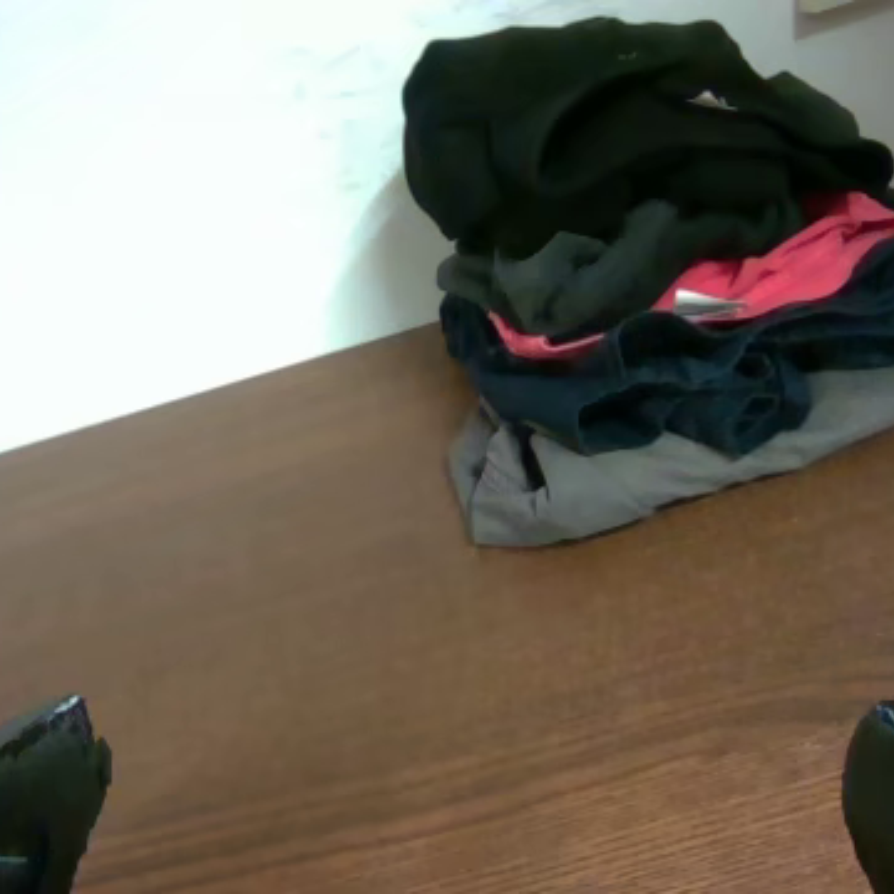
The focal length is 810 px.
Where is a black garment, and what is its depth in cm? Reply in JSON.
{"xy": [604, 125], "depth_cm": 37.8}
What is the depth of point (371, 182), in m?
0.568
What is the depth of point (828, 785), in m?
0.250
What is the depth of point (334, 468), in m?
0.483
